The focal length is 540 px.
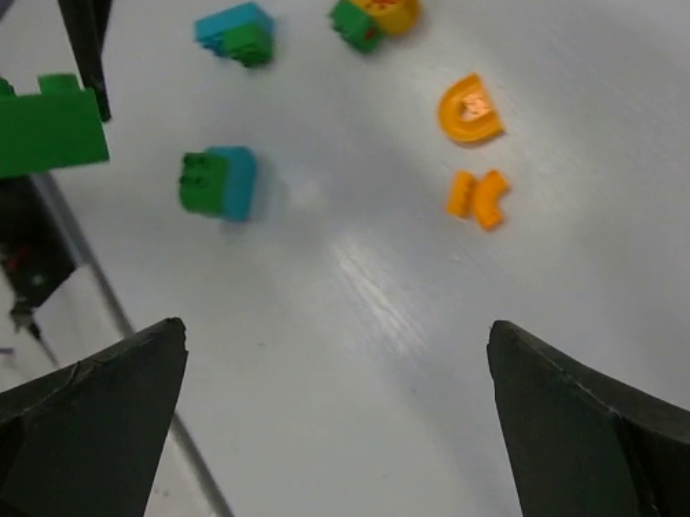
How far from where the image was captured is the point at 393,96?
425mm

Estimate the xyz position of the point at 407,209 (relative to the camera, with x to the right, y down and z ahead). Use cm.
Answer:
(4.8, -3.7, 41.0)

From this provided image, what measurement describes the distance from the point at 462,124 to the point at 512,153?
0.04 m

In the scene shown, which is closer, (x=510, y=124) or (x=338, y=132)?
(x=510, y=124)

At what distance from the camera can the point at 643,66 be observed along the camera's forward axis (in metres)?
0.35

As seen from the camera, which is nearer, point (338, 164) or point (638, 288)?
point (638, 288)

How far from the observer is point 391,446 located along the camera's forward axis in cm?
39.6

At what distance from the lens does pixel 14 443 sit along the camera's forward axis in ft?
0.25

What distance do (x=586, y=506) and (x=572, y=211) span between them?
11.96 inches

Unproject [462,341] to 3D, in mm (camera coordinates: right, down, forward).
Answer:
(83, 59, 381)

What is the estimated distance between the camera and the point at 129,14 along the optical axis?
0.57 m

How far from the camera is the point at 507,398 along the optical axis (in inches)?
5.08

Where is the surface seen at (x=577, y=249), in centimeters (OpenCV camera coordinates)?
(15.4, -0.6, 35.4)

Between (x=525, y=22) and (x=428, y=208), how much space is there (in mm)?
150

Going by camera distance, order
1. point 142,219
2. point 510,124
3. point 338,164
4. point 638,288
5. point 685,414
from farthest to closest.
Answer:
point 142,219 > point 338,164 > point 510,124 > point 638,288 > point 685,414

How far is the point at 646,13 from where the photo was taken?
0.35m

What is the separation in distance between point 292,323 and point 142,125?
0.27 metres

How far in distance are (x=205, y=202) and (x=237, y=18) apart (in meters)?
0.17

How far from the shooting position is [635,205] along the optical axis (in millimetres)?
341

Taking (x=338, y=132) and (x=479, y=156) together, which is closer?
(x=479, y=156)

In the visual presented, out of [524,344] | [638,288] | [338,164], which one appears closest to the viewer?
[524,344]

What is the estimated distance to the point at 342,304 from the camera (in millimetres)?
426

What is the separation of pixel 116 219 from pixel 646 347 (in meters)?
0.48
